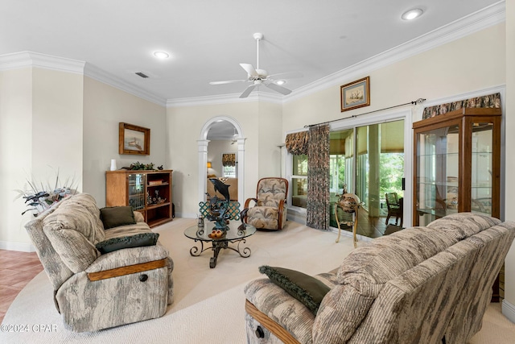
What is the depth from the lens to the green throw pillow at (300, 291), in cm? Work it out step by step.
Edges: (259, 266), (317, 311)
True span across the line of sight: about 39.2 cm
Span in pixels = sqrt((317 - 259)^2 + (311 - 266)^2) = 73 px
Focal length: about 240 px
Depth = focal length * true span / span in pixels = 240 * 39.2 / 73 = 128.9 cm
